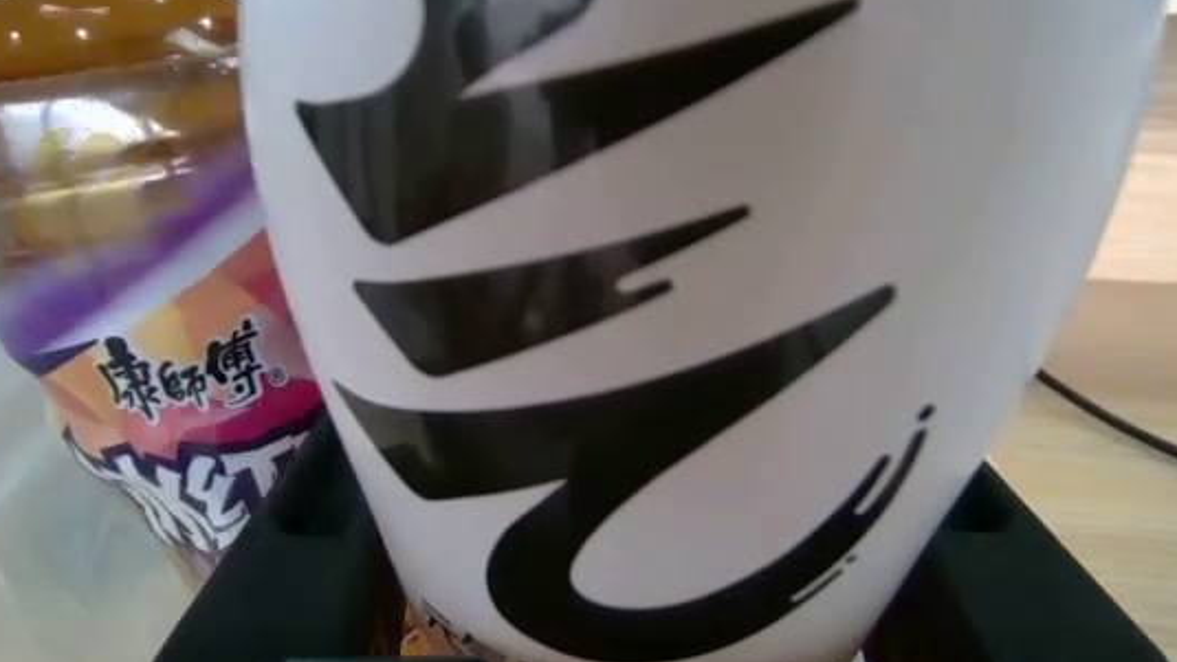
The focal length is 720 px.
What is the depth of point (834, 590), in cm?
7.1
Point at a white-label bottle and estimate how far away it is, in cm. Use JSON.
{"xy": [700, 282], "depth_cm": 5.0}
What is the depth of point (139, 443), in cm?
10.1
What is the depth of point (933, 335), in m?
0.055
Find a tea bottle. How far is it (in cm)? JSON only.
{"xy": [106, 282], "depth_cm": 9.0}
